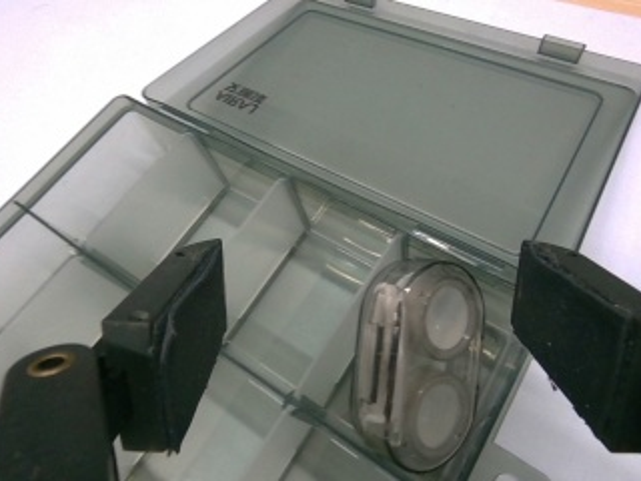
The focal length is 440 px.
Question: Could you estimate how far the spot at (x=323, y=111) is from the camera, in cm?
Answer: 22.1 cm or so.

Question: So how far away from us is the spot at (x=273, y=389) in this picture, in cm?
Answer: The camera is 16.5 cm from the spot at (x=273, y=389).

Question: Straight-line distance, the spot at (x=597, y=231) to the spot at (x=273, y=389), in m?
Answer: approx 0.144 m

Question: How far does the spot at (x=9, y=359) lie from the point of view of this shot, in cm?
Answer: Roughly 15.4 cm from the viewpoint.

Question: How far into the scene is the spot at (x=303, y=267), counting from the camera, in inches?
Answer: The depth is 7.3 in.

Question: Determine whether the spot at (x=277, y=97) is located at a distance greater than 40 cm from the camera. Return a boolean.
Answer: false

